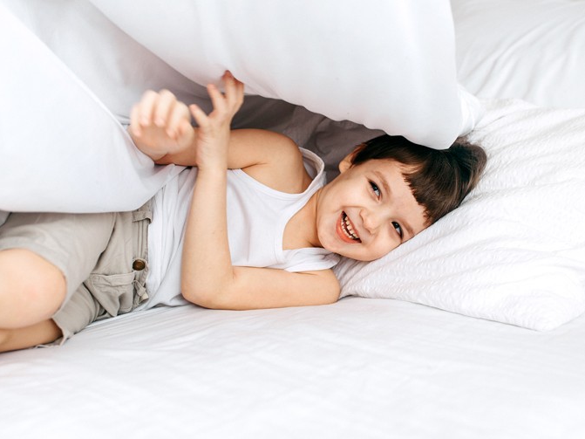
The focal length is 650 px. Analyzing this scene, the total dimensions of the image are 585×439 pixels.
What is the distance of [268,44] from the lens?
0.74 metres

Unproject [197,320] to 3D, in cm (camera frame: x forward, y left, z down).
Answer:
(88, 13, 14)

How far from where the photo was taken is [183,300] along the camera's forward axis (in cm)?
103

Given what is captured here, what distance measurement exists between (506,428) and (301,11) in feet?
1.53

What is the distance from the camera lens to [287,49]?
736 millimetres

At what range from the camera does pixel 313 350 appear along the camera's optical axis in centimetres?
75

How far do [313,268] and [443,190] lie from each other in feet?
0.82

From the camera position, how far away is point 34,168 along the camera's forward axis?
2.29ft

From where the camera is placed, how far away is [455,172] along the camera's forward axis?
107cm

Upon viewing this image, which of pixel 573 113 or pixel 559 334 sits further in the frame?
pixel 573 113

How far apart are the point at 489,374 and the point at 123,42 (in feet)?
1.98

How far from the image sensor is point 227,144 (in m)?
0.95

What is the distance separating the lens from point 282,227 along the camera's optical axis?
109 cm

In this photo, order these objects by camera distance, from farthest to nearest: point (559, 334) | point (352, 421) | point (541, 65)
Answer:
point (541, 65) > point (559, 334) > point (352, 421)

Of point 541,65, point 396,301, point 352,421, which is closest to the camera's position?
point 352,421

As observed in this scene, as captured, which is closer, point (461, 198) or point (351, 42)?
point (351, 42)

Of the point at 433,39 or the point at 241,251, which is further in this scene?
the point at 241,251

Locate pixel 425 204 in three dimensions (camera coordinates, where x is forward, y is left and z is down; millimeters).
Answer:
(1052, -214, -24)

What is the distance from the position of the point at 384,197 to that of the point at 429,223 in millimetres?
89

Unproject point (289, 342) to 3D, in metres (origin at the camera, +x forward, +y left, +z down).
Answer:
(0.77, 0.00, 0.15)

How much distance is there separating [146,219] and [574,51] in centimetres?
82

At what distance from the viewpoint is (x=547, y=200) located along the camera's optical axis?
3.26 ft

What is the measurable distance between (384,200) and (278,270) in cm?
21
